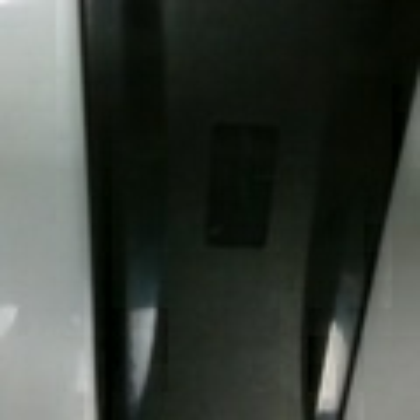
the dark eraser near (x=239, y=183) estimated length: 0.8 in
